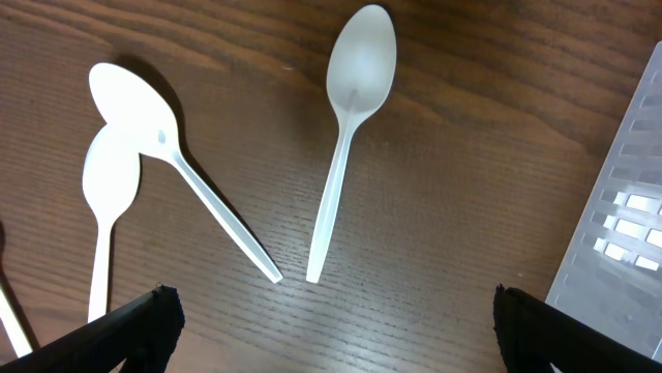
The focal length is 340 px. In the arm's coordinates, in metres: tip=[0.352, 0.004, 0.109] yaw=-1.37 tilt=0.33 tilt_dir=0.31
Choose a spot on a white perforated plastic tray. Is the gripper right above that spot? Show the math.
White perforated plastic tray: at (605, 290)
Where the gripper would land: (339, 216)
Gap right in the picture ≈ 0.141 m
Gap up in the picture ≈ -0.029 m
Picture right, in the arm's axes = (cos(yaw), sin(yaw)) = (cos(-1.37), sin(-1.37)) = (0.199, -0.980)
Picture up, in the arm's axes = (-sin(yaw), cos(yaw)) = (0.980, 0.199)
Move = gap right × picture right + gap up × picture up = 0.141 × (0.199, -0.980) + (-0.029) × (0.980, 0.199) = (0.000, -0.144) m
New position = tip + move = (0.352, 0.004) + (0.000, -0.144) = (0.352, -0.140) m
Distance to move = √(0.000² + (-0.144)²) = 0.144 m
Lined up (within 0.02 m)? 0.144 ≥ 0.02, so no
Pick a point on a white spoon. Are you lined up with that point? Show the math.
White spoon: at (111, 169)
Where the gripper would land: (339, 216)
Gap right in the picture ≈ -0.148 m
Gap up in the picture ≈ 0.029 m
Picture right, in the arm's axes = (cos(yaw), sin(yaw)) = (cos(-1.37), sin(-1.37)) = (0.199, -0.980)
Picture up, in the arm's axes = (-sin(yaw), cos(yaw)) = (0.980, 0.199)
Move = gap right × picture right + gap up × picture up = -0.148 × (0.199, -0.980) + 0.029 × (0.980, 0.199) = (-0.001, 0.151) m
New position = tip + move = (0.352, 0.004) + (-0.001, 0.151) = (0.351, 0.155) m
Distance to move = √((-0.001)² + 0.151²) = 0.151 m
Lined up (within 0.02 m)? 0.151 ≥ 0.02, so no
